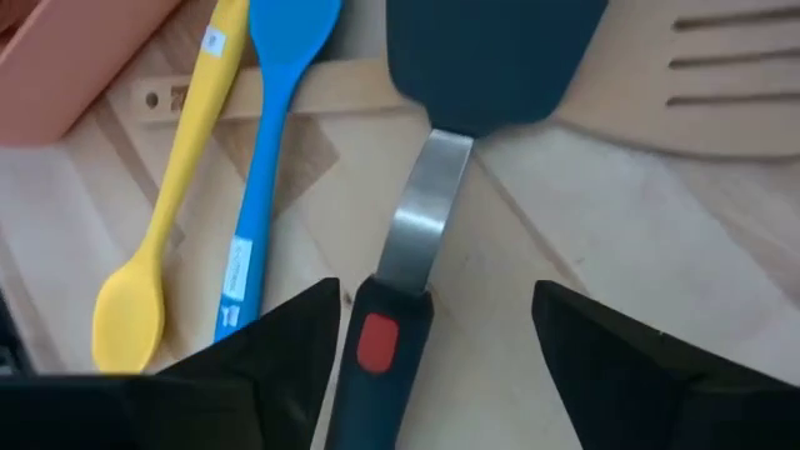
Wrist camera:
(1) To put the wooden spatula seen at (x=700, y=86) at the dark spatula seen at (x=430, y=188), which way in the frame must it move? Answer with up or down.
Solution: Down
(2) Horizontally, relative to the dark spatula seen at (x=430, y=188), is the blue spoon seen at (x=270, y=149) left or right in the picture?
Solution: Left
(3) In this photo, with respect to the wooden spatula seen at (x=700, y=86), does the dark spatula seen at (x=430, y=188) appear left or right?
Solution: Left
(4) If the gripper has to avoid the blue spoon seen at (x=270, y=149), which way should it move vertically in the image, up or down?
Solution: Down
